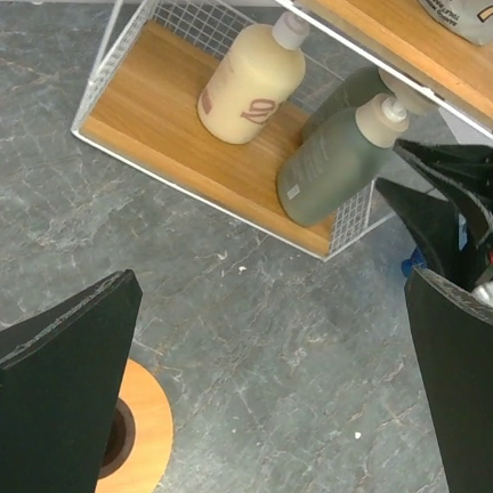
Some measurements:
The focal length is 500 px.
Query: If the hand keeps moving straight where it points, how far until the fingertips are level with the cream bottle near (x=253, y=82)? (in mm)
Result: 335 mm
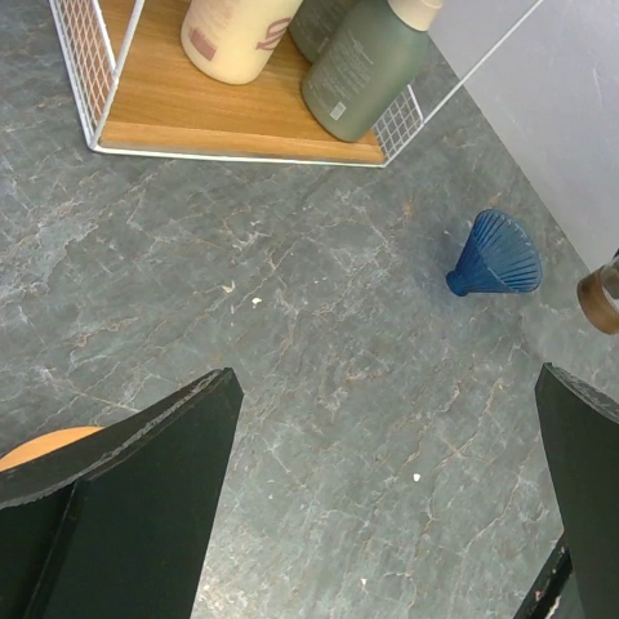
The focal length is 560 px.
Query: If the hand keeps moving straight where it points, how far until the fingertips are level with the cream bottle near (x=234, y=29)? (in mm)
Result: 401 mm
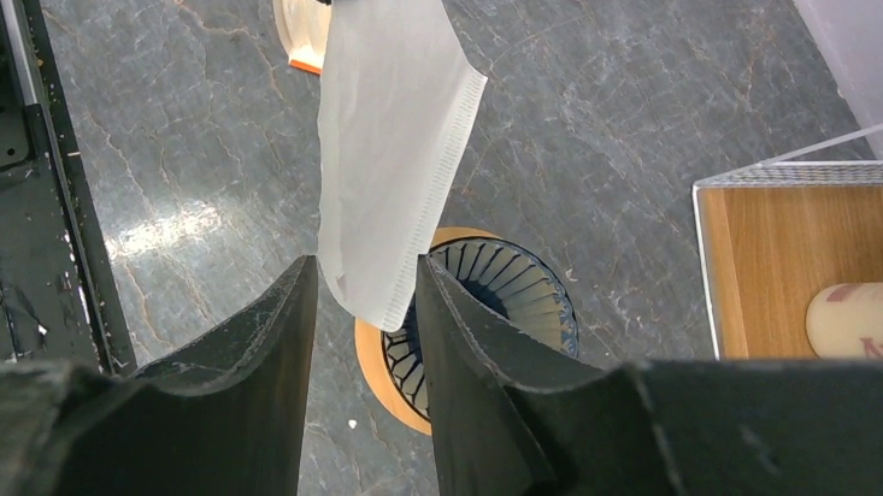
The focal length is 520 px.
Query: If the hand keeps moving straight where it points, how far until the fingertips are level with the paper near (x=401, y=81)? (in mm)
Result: 49 mm
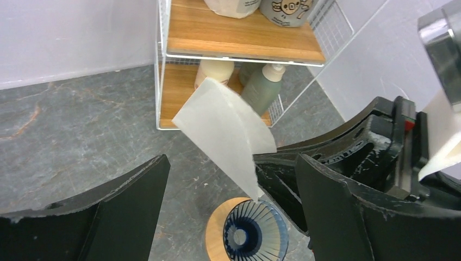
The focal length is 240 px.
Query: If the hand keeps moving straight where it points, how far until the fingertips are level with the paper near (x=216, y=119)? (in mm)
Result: 38 mm
